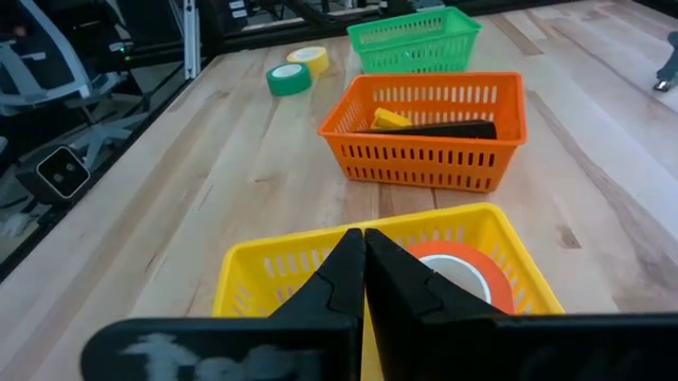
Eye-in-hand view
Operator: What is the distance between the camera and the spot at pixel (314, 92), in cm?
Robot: 47.1 cm
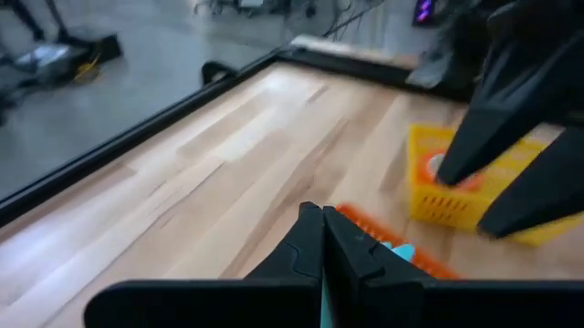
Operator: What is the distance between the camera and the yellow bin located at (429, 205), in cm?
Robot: 29.7 cm
